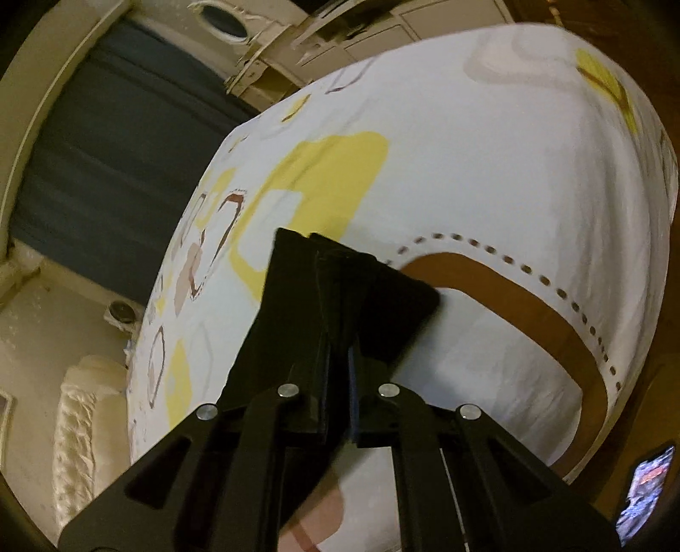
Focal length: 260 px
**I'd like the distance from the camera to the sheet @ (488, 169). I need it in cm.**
12.5

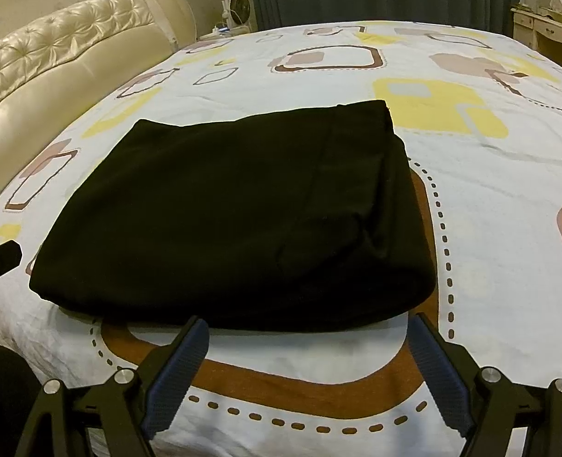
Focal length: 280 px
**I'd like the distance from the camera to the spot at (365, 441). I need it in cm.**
9.9

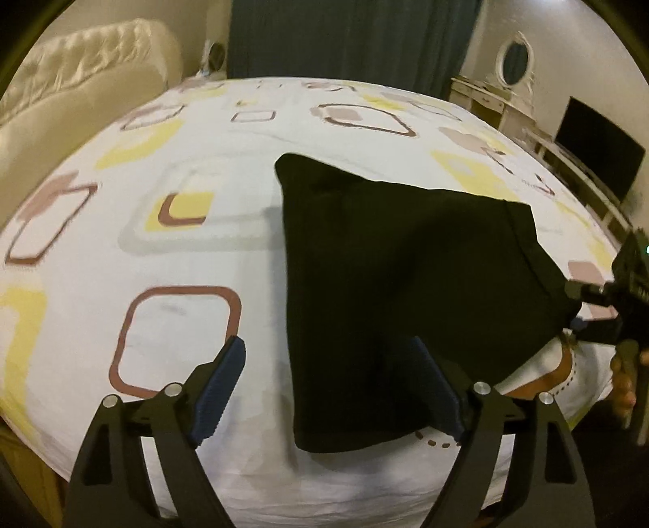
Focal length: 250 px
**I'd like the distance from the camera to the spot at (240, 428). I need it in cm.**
11.9

